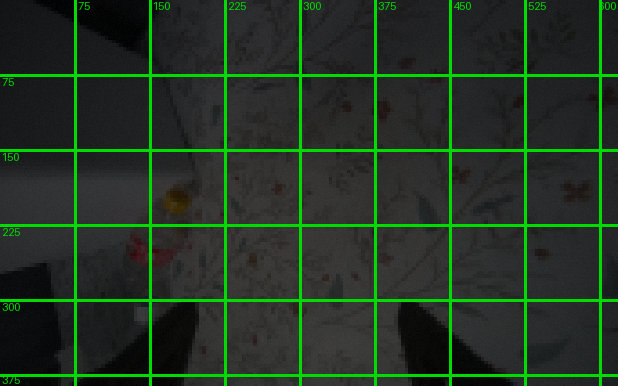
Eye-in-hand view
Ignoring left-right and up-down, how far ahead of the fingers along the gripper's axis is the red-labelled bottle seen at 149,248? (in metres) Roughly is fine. 0.15
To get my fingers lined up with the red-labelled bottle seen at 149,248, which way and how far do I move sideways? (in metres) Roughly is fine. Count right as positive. -0.18
